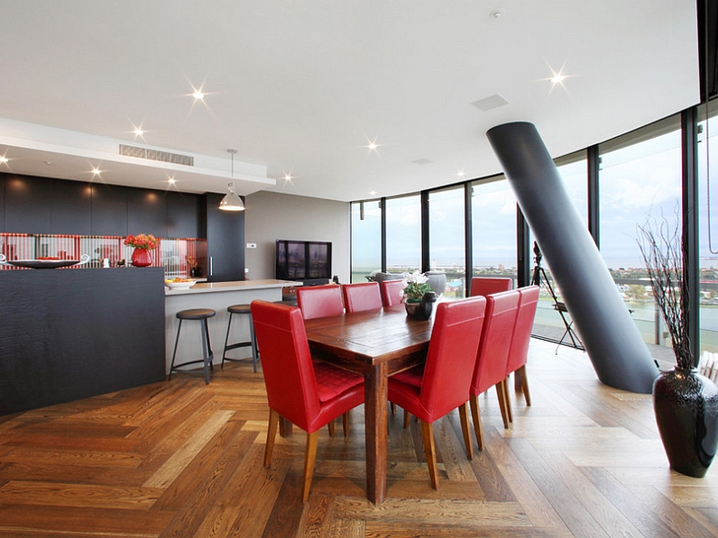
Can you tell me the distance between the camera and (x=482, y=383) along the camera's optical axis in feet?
6.98

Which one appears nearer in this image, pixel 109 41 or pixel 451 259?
pixel 109 41

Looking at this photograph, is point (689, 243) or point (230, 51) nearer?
point (230, 51)

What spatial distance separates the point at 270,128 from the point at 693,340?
4786mm

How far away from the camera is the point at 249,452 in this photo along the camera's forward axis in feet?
6.67

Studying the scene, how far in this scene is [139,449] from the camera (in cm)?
203

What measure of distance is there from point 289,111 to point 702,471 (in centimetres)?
399

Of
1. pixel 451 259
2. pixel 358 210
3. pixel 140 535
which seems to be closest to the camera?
pixel 140 535

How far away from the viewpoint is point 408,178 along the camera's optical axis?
5.90 meters

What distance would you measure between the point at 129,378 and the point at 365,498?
262cm

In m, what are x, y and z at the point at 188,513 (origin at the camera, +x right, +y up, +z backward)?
(-0.84, -1.20, -1.53)

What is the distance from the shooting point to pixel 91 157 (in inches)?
144

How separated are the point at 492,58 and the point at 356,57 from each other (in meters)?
1.00

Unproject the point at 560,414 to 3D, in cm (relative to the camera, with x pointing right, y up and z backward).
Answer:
(161, -117, -261)

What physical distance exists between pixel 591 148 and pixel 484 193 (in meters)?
1.78

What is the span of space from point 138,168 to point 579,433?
216 inches

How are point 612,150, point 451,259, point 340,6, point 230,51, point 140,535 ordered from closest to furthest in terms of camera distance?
point 140,535 → point 340,6 → point 230,51 → point 612,150 → point 451,259

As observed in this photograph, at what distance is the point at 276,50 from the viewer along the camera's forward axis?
7.30 feet

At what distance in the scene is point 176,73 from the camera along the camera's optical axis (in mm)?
2448

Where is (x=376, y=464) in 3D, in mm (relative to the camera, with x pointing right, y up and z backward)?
(87, -998, -1624)

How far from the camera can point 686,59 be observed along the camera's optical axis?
241cm

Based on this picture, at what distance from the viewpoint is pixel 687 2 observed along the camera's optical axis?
75.2 inches

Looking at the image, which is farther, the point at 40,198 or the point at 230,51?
the point at 40,198
